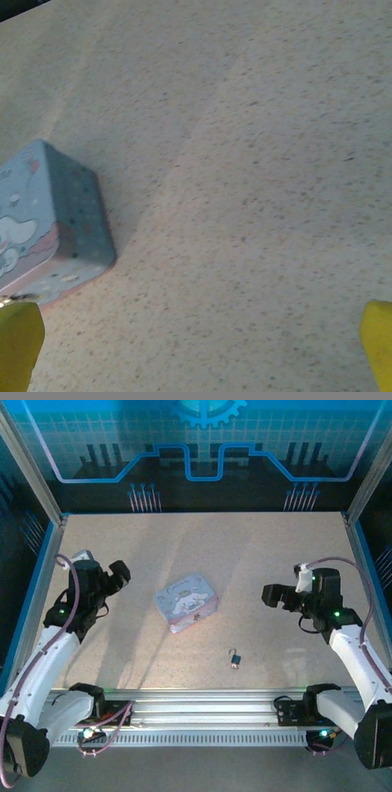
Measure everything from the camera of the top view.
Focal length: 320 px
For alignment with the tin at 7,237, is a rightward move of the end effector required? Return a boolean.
False
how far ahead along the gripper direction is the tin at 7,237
163mm
